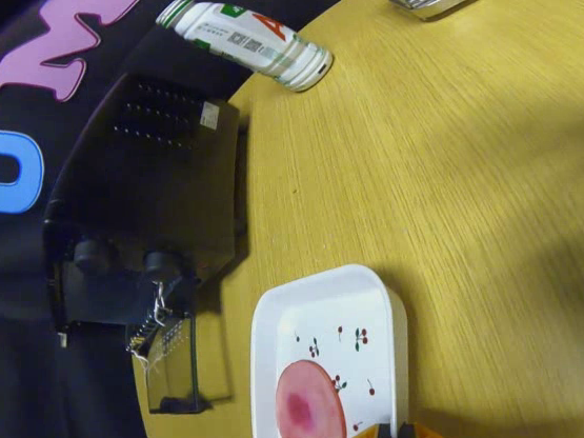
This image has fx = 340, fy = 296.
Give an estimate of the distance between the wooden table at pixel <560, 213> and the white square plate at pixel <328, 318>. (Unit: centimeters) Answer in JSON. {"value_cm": 15.0}
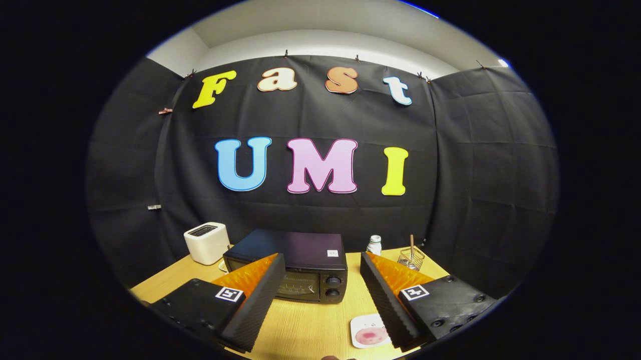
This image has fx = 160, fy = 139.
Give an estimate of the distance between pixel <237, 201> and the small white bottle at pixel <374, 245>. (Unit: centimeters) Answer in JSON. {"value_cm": 69.8}
